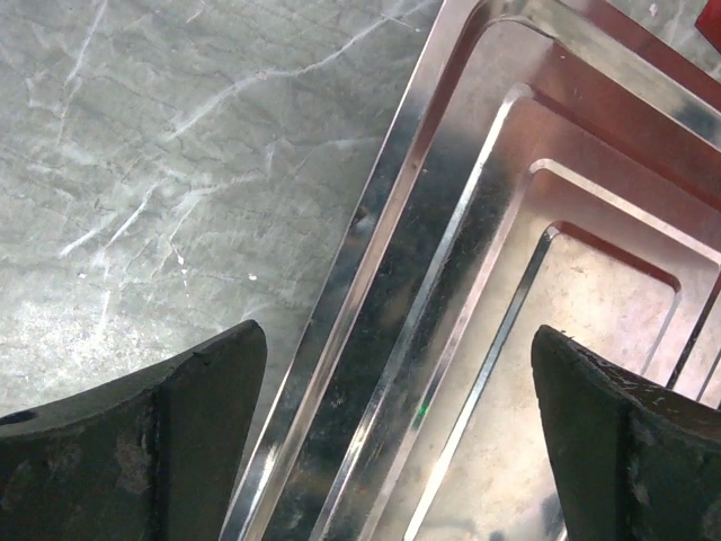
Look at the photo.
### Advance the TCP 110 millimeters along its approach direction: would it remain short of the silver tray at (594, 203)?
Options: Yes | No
No

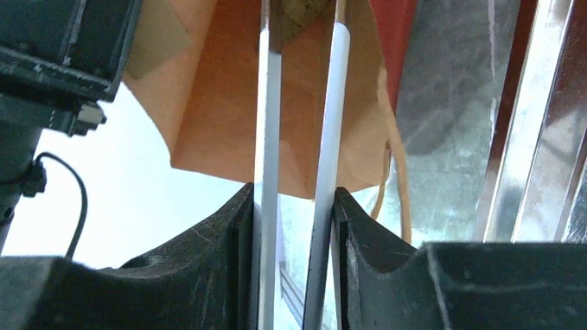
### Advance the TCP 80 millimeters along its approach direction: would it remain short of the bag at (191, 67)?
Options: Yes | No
Yes

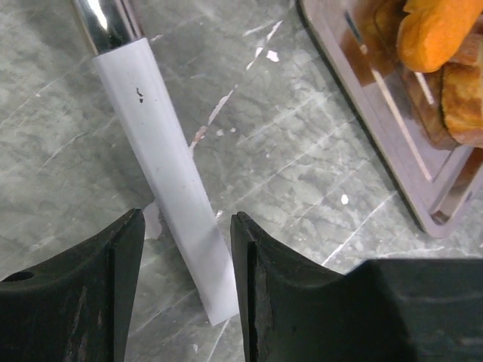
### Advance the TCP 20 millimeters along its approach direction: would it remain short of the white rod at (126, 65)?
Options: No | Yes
Yes

